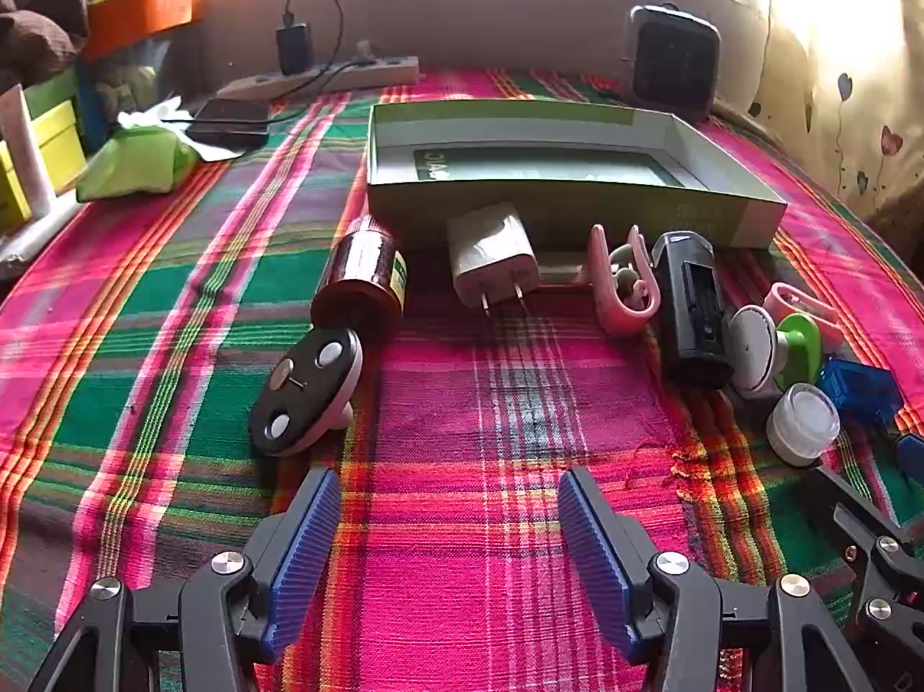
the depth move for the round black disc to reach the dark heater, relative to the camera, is farther
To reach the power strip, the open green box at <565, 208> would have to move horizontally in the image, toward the left.
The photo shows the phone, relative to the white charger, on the left.
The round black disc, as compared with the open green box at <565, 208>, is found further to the left in the image.
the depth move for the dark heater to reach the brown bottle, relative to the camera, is closer
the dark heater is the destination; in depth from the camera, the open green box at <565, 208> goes farther
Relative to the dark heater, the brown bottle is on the left in the image.
